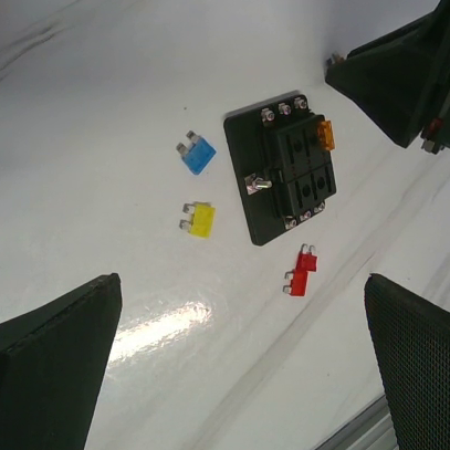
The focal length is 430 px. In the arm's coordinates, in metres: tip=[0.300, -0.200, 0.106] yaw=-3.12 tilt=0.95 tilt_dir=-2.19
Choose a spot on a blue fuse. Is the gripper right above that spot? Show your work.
Blue fuse: at (196, 156)
Where the gripper would land: (108, 237)
Gap right in the image: about 0.053 m
Gap up in the image: about 0.041 m
Image right, in the arm's axes = (cos(yaw), sin(yaw)) = (cos(-3.12), sin(-3.12)) = (-1.000, -0.022)
Image up, in the arm's axes = (-sin(yaw), cos(yaw)) = (0.022, -1.000)
Move = gap right * image right + gap up * image up = 0.053 * (-1.000, -0.022) + 0.041 * (0.022, -1.000) = (-0.052, -0.042) m
Target = tip + move = (0.300, -0.200) + (-0.052, -0.042) = (0.248, -0.242) m
Length of the move = sqrt((-0.052)^2 + (-0.042)^2) = 0.067 m
Lined up (within 0.02 m)? 0.067 >= 0.02, so no
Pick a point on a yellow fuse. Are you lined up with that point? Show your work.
Yellow fuse: at (201, 213)
Where the gripper would land: (108, 237)
Gap right in the image: about 0.056 m
Gap up in the image: about 0.008 m
Image right, in the arm's axes = (cos(yaw), sin(yaw)) = (cos(-3.12), sin(-3.12)) = (-1.000, -0.022)
Image up, in the arm's axes = (-sin(yaw), cos(yaw)) = (0.022, -1.000)
Move = gap right * image right + gap up * image up = 0.056 * (-1.000, -0.022) + 0.008 * (0.022, -1.000) = (-0.056, -0.009) m
Target = tip + move = (0.300, -0.200) + (-0.056, -0.009) = (0.244, -0.209) m
Length of the move = sqrt((-0.056)^2 + (-0.009)^2) = 0.057 m
Lined up (within 0.02 m)? 0.057 >= 0.02, so no
